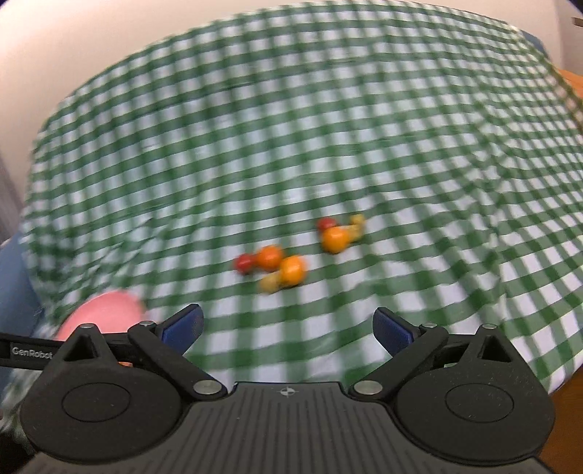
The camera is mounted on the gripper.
| nearest pick (the cloth at (328, 128), the loose fruit at (290, 270)) | the loose fruit |
| the plate at (106, 314) depth value | 380 mm |
| the loose fruit at (290, 270) width across | 39 mm |
